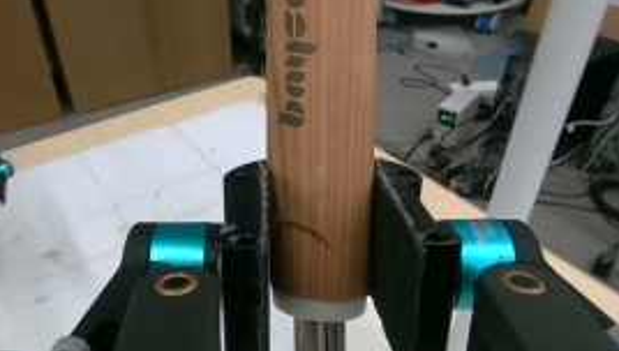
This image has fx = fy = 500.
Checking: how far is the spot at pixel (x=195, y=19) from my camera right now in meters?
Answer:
2.14
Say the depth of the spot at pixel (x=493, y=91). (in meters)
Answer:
2.13
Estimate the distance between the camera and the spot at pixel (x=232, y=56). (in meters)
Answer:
2.45
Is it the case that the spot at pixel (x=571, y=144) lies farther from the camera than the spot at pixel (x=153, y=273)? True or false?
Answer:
True.
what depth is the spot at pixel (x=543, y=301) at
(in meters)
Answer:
0.06
